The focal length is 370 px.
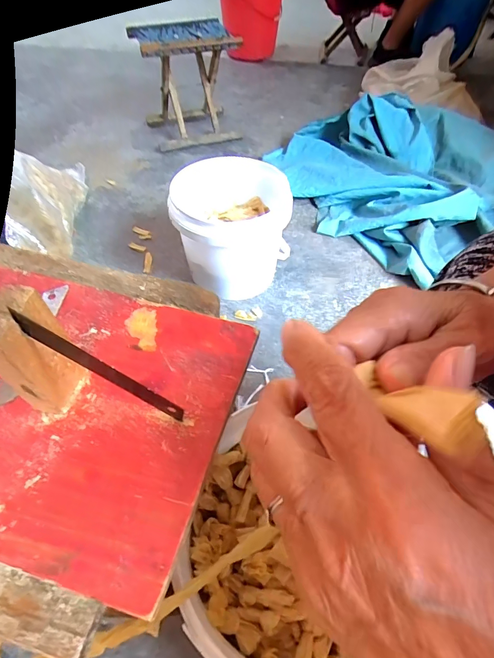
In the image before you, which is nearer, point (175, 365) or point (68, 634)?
point (68, 634)

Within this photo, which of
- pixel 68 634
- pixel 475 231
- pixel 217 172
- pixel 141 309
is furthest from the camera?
pixel 475 231

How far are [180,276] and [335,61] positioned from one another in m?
1.506

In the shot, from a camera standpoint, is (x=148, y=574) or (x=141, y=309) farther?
(x=141, y=309)

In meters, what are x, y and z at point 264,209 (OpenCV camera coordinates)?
(0.040, -0.280, 0.865)

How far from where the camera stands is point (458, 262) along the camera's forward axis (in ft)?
1.178

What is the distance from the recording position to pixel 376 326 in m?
0.160

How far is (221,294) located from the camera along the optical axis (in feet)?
2.751

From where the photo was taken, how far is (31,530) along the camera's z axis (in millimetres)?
180

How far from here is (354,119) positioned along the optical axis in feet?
3.679

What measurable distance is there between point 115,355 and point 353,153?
116.6 centimetres

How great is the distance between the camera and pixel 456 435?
0.101 metres

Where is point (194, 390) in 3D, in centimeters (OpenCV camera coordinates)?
(-3.2, 3.7, 22.6)

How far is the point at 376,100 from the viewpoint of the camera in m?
1.090

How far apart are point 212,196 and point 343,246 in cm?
36.9

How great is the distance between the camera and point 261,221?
2.339 ft

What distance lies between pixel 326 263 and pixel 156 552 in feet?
2.826

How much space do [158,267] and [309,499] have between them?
0.850 m

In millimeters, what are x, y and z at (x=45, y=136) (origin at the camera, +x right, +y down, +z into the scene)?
(-723, -690, 1325)

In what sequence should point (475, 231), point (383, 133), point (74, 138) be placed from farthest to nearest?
point (74, 138) → point (383, 133) → point (475, 231)

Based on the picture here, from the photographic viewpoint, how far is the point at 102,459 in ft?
0.659

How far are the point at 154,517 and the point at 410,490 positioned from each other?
0.133 metres
